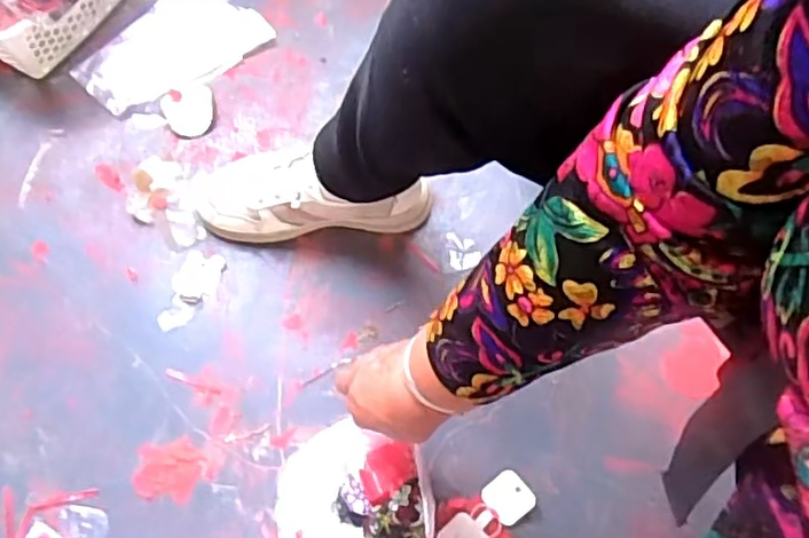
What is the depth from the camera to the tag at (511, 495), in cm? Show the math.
Edge pixels: (492, 479), (524, 518)
True span across the line of sight ≈ 4.8 cm
Span in the image = √((524 - 492)² + (518 - 479)²) = 50 px
Focal length ≈ 710 px
Distance = focal length · true span / span in the image = 710 · 4.8 / 50 = 68.2 cm
